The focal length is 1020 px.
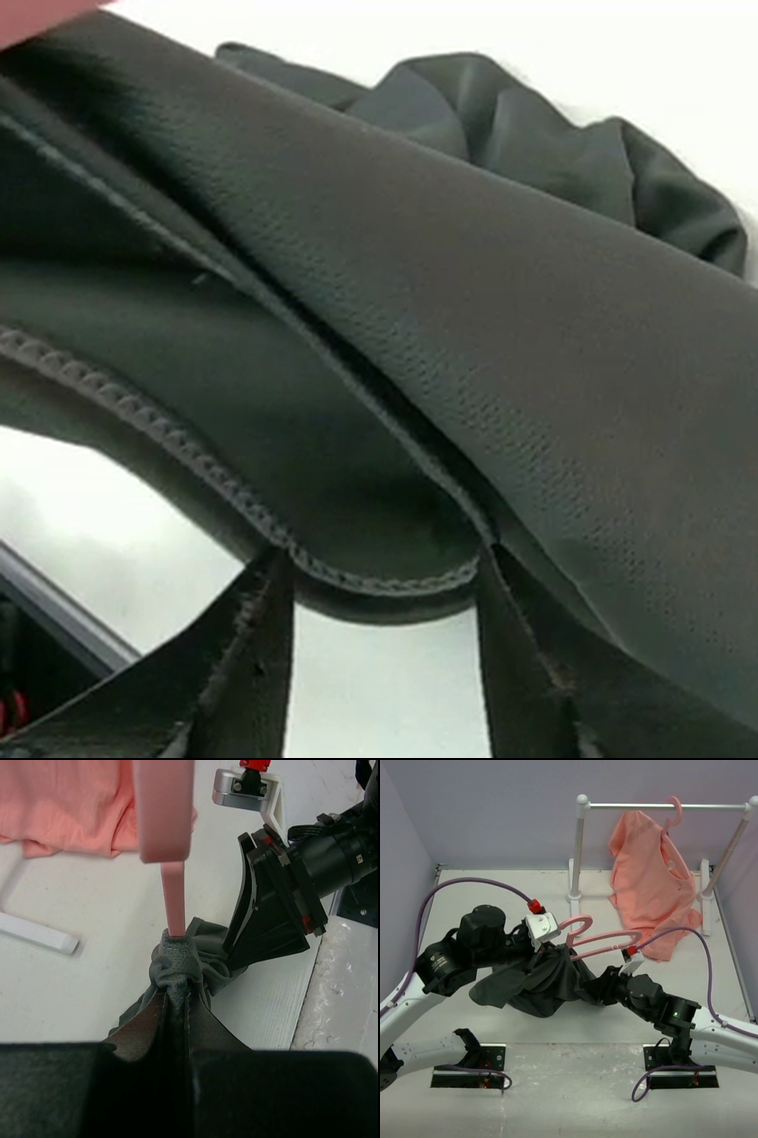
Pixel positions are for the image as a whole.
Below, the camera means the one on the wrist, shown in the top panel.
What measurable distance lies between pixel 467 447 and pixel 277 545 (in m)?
0.031

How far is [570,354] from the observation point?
141mm

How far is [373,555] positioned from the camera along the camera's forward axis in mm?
149

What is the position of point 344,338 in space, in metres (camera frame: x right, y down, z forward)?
(-0.004, -0.005, 0.132)

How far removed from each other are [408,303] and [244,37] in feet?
1.306

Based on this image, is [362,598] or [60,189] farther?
[362,598]

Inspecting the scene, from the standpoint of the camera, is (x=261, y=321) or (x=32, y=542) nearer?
(x=261, y=321)

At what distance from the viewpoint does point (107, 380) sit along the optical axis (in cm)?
12.9

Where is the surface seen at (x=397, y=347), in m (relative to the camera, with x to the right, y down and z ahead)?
(0.002, -0.004, 0.129)

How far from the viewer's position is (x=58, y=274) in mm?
133

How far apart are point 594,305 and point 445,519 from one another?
0.039 metres

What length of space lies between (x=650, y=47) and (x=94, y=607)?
333 millimetres

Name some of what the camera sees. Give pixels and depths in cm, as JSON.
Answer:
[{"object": "stitched hem", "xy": [377, 591], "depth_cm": 14.9}]

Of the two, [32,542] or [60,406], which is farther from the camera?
[32,542]

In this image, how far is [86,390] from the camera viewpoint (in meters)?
0.129

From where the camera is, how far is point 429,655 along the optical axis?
33.7 cm

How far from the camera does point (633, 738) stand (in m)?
0.083

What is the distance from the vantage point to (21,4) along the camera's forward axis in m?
0.090
